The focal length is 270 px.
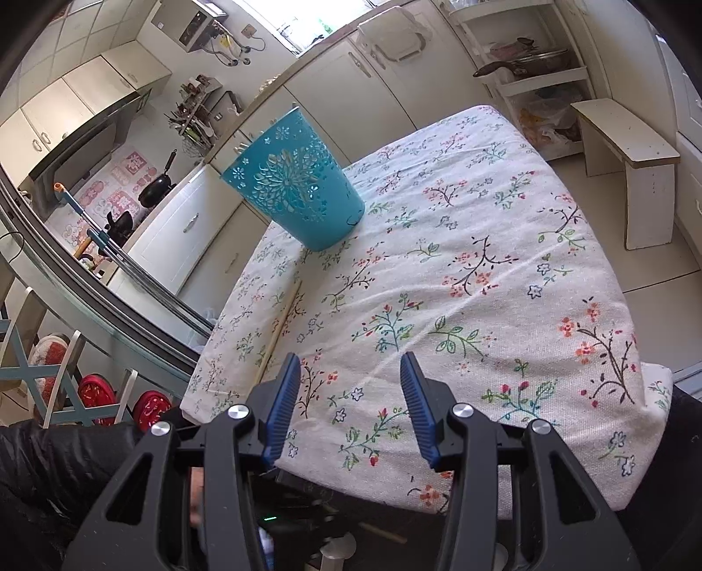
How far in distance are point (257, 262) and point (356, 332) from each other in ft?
1.069

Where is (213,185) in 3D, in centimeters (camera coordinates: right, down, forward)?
(-79.7, -62.8, 132.1)

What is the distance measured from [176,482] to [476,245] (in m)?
0.213

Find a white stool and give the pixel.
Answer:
(627, 149)

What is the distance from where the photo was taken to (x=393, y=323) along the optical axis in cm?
18.8

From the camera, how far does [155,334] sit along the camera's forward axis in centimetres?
52.5

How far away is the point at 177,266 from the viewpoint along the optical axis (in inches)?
43.71

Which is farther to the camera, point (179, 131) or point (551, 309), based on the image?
point (179, 131)

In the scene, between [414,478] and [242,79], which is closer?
[414,478]

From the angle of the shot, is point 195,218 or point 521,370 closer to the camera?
point 521,370

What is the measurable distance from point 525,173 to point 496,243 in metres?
0.088

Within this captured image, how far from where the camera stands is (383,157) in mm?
413

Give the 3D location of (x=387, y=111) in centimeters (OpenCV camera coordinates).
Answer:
(14.9, -76.1, 93.3)

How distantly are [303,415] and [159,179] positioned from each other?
175.5cm

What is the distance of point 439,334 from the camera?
158 millimetres

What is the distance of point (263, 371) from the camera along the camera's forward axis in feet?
0.830

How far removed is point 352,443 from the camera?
143mm

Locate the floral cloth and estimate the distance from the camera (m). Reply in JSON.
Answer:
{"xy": [504, 246], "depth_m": 0.162}

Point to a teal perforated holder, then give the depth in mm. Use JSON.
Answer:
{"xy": [295, 182], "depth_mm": 267}

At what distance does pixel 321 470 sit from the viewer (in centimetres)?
14.1
